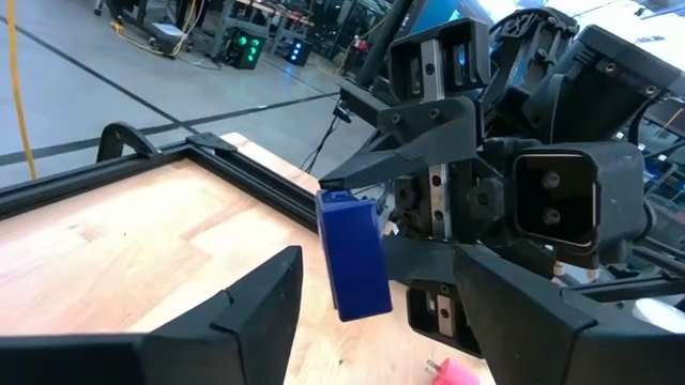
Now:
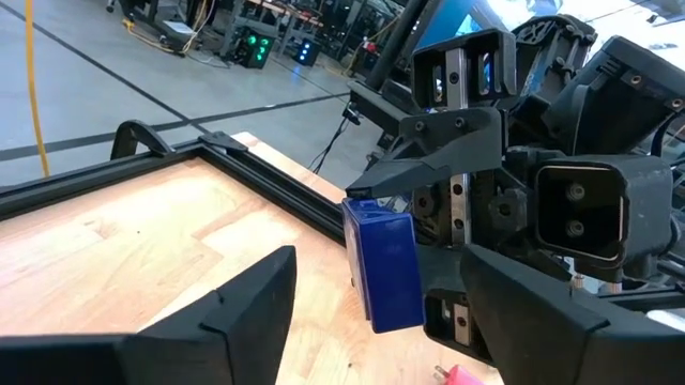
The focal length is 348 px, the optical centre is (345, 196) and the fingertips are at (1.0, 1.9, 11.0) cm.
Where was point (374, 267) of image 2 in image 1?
[338, 255]
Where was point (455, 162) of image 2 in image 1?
[430, 152]
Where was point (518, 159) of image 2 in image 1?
[495, 149]
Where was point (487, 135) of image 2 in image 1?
[461, 125]
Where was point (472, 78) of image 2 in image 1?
[448, 69]
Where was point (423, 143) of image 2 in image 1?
[400, 135]
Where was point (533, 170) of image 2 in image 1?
[510, 159]
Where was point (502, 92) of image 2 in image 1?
[477, 82]
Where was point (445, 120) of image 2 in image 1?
[421, 111]
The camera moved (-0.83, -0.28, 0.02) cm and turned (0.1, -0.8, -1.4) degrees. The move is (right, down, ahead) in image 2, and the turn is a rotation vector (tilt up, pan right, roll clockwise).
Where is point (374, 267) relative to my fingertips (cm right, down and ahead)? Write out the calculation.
In image 1: (338, 255)
Lens distortion: small
Without the rotation = (338, 255) rotated by (-0.1, 0.8, 1.4) degrees = (341, 255)
Disparity in x = 341 − 374 = -33 px
Pixels from centre = 341 − 345 = -4 px
Depth = (focal length × move right − pixels from centre × move ahead) ÷ disparity = (348 × (-0.83) − (-4) × 0.02) ÷ (-33) = (-288.84 − (-0.08)) ÷ (-33) = -288.76 ÷ (-33) = 8.8 cm
Right of the camera = (x − centre x) × depth ÷ focal length = (374 − 345) × 8.8 ÷ 348 = 0.7 cm
Down from the camera = (y − centre y) × depth ÷ focal length = (267 − 196) × 8.8 ÷ 348 = 1.8 cm
From the fingertips = (right, down, depth) − fingertips = (0.7, 1.8, 8.8) − (1.0, 1.9, 11.0) = (-0.3, -0.1, -2.2) cm
Between the fingers? yes
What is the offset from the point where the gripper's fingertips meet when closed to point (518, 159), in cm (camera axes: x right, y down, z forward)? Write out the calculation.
In image 1: (495, 149)
Lens distortion: small
Without the rotation = (495, 149) rotated by (-0.1, 0.8, 1.4) degrees = (502, 153)
Disparity in x = 502 − 518 = -16 px
Pixels from centre = 502 − 345 = 157 px
Depth = (focal length × move right − pixels from centre × move ahead) ÷ disparity = (348 × (-0.83) − 157 × 0.02) ÷ (-16) = (-288.84 − 3.14) ÷ (-16) = -291.98 ÷ (-16) = 18.2 cm
Right of the camera = (x − centre x) × depth ÷ focal length = (518 − 345) × 18.2 ÷ 348 = 9.0 cm
Down from the camera = (y − centre y) × depth ÷ focal length = (159 − 196) × 18.2 ÷ 348 = -1.9 cm
From the fingertips = (right, down, depth) − fingertips = (9.0, -1.9, 18.2) − (1.0, 1.9, 11.0) = (8.0, -3.8, 7.2) cm
Between the fingers? no
